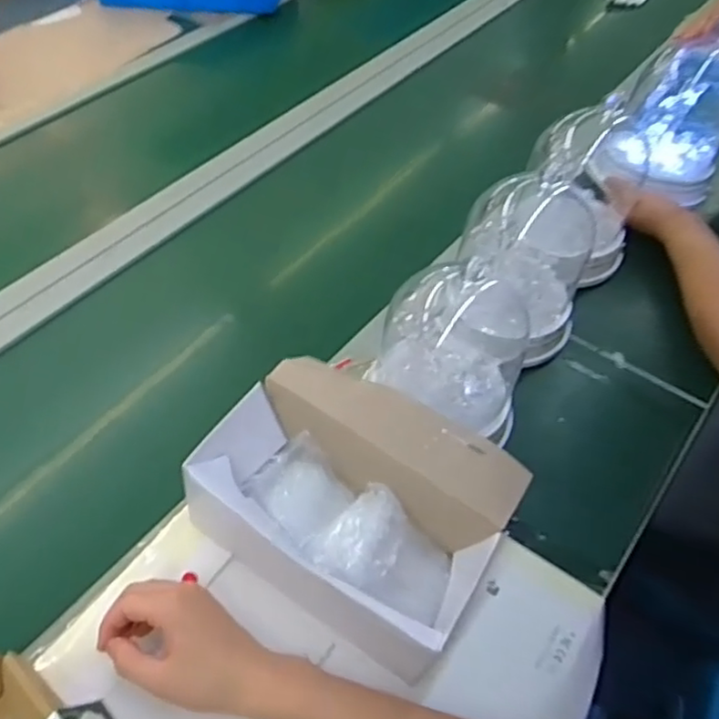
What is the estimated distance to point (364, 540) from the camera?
525 mm

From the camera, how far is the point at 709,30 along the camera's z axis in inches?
31.67

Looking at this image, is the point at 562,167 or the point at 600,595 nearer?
the point at 600,595

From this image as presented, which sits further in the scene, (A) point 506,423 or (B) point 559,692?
(A) point 506,423

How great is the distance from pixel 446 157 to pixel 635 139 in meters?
0.69

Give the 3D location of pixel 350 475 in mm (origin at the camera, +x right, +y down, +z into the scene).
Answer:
(-10, 102, 571)

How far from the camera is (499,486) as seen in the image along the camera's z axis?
21.07 inches

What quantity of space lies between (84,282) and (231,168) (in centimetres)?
30.2

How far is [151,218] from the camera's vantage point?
34.01 inches

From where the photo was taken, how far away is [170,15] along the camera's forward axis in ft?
4.25

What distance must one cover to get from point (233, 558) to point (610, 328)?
0.65 meters

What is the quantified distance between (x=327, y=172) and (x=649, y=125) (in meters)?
0.46

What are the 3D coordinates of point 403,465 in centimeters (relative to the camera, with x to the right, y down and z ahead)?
(3.5, 9.0, 55.5)

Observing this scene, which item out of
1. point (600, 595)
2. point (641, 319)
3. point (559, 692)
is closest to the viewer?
point (559, 692)

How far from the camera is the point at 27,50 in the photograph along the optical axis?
45.24 inches

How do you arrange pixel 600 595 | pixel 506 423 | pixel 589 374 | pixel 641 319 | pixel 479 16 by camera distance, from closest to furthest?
pixel 600 595 < pixel 506 423 < pixel 589 374 < pixel 641 319 < pixel 479 16

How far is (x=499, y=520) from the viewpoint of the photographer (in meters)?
0.51

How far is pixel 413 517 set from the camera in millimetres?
553

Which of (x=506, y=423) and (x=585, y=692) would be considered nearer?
(x=585, y=692)

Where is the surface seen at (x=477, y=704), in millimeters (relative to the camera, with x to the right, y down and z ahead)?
(88, 266, 511)

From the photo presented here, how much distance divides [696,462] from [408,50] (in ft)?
2.78

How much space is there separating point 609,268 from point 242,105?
937 mm

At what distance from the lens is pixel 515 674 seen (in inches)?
20.51
